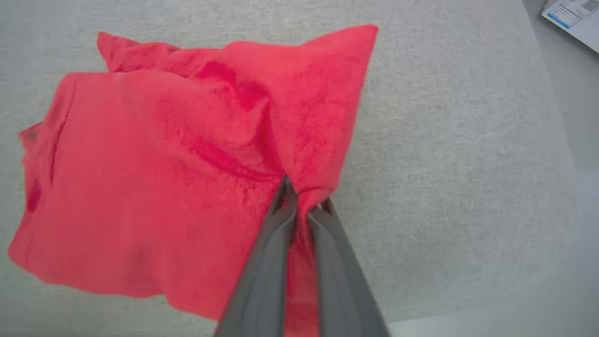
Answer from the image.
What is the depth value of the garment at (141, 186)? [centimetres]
Approximately 15.6 cm.
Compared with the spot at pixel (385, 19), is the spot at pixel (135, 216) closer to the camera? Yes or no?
yes
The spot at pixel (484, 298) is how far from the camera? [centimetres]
16.6 cm, roughly.
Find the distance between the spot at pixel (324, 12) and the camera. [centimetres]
18.9 cm from the camera.
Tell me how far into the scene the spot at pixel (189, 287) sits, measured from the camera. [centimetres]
It's 15.0 cm away.
